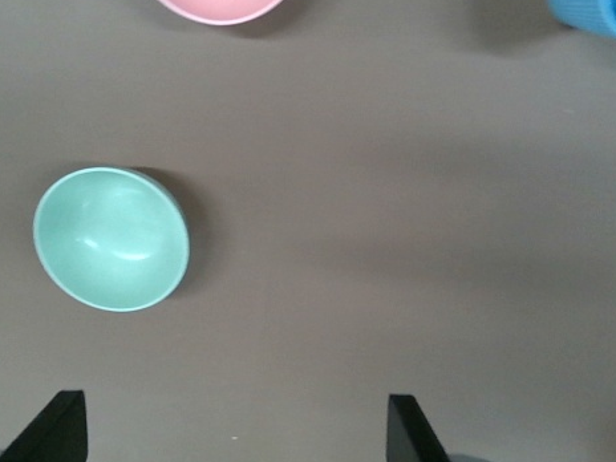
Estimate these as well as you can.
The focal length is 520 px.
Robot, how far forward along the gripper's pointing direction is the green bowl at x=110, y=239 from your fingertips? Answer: Around 33.5 centimeters to go.
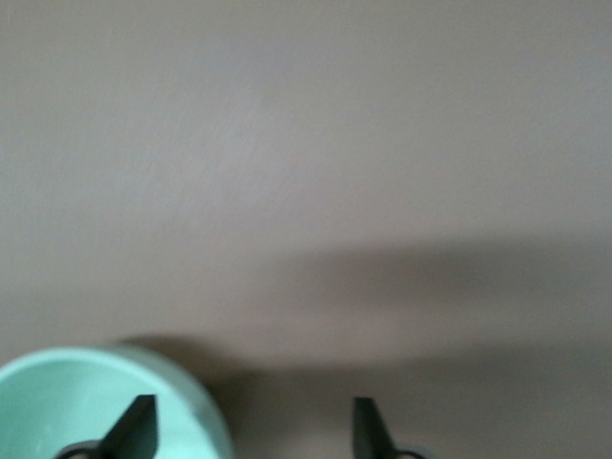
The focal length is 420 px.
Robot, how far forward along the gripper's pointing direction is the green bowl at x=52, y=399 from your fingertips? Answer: Around 5.6 centimeters to go.
